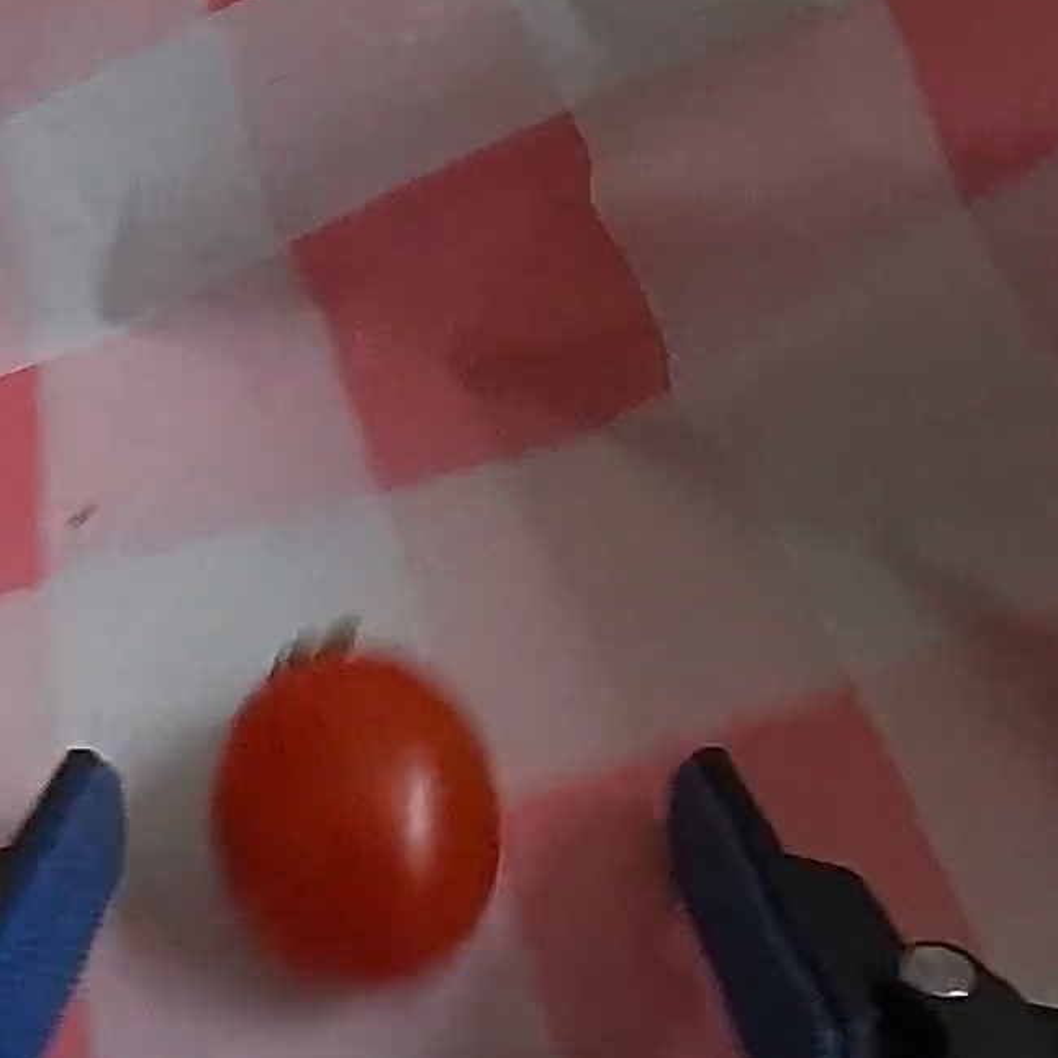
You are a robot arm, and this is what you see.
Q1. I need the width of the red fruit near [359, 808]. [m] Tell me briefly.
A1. 0.032 m, roughly.

